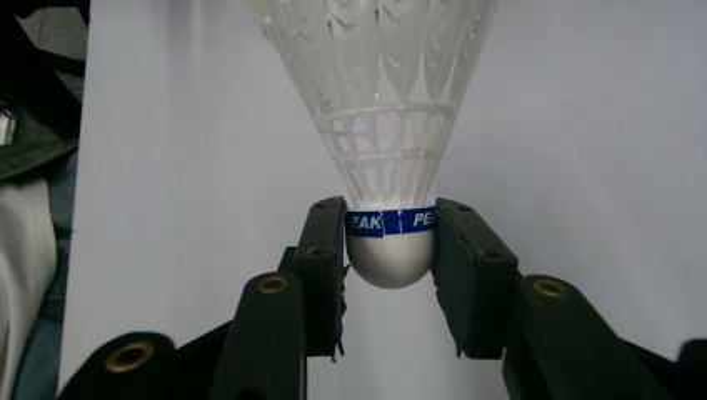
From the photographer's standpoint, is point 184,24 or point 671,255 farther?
point 184,24

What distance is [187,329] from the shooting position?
0.204 metres

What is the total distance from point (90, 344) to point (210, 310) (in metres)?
0.072

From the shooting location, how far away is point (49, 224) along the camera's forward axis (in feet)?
1.160

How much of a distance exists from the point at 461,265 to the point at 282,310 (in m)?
0.039

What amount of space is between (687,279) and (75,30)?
1.744 m

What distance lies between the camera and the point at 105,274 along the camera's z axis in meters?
0.221

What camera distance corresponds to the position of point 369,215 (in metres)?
0.088

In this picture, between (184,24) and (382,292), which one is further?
(184,24)

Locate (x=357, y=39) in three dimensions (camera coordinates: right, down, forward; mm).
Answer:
(1, -32, 72)

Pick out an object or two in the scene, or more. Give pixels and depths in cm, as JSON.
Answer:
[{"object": "white plastic shuttlecock", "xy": [392, 125], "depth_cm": 8.0}]

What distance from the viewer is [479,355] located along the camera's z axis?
0.249 feet

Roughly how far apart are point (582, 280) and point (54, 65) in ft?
5.023

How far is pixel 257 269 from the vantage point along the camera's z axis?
214 millimetres

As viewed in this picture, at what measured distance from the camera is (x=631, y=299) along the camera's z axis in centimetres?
19.1

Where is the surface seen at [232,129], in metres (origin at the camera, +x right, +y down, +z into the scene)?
(-0.084, -0.049, 0.253)

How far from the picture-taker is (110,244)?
22.9cm

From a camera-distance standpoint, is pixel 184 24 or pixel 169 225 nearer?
pixel 169 225
